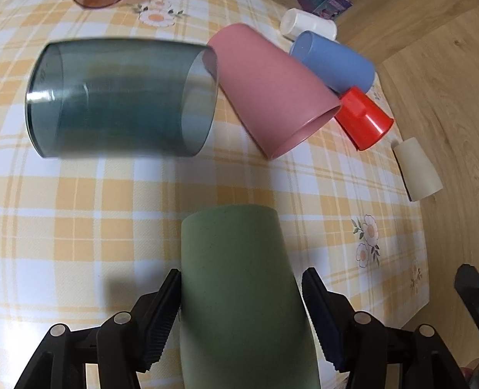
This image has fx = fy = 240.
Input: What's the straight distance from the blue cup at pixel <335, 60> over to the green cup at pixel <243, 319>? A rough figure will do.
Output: about 293 mm
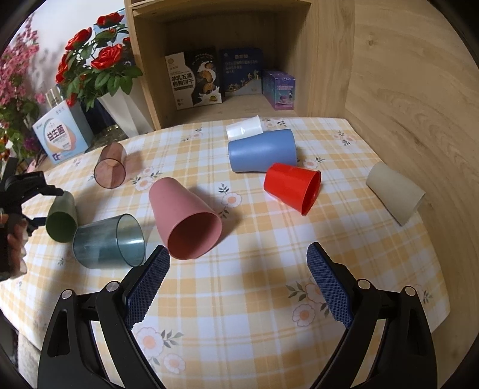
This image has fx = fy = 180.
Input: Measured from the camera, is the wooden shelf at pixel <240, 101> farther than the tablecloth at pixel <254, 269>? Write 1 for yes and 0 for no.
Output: 1
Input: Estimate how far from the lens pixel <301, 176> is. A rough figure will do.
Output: about 222 mm
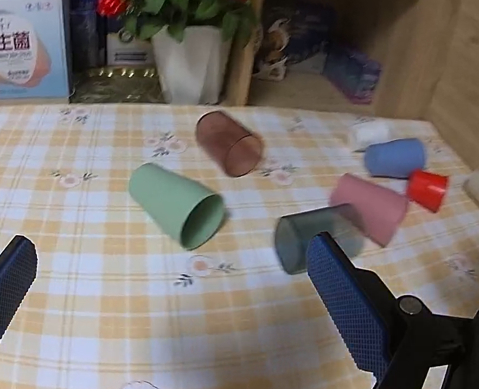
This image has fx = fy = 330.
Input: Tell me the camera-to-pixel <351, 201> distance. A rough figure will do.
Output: about 437 mm
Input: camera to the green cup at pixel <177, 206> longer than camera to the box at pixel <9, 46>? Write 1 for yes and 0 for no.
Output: 0
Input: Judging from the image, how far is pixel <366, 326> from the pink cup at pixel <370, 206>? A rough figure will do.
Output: about 365 mm
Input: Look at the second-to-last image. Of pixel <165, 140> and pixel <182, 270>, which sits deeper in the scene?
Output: pixel <165, 140>
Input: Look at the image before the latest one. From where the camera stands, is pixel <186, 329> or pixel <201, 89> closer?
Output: pixel <186, 329>
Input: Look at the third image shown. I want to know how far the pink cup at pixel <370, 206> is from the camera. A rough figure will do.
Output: about 420 mm
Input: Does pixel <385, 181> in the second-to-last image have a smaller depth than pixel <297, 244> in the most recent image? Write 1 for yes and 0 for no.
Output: 1
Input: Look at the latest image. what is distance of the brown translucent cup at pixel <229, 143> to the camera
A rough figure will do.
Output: about 453 mm
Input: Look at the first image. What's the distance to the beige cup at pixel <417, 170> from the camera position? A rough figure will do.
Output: about 321 mm
